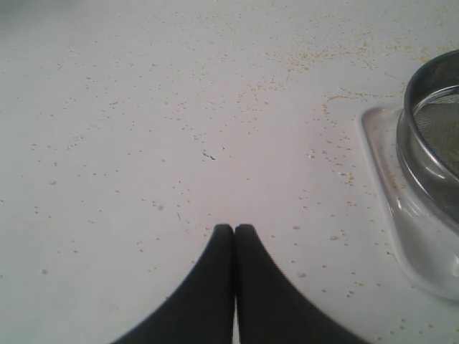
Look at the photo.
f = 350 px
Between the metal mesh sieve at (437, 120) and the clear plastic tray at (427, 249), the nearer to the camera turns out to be the clear plastic tray.
